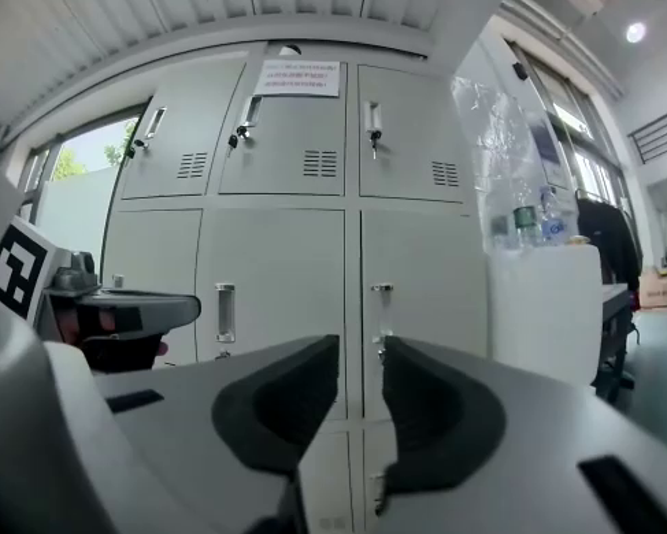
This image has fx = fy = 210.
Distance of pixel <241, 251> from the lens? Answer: 38.5cm
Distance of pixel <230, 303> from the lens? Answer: 37.9cm
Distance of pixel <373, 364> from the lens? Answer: 37.7cm
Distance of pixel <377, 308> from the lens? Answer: 38.5cm
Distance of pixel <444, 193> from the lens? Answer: 40.6cm
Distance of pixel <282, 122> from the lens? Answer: 40.2cm
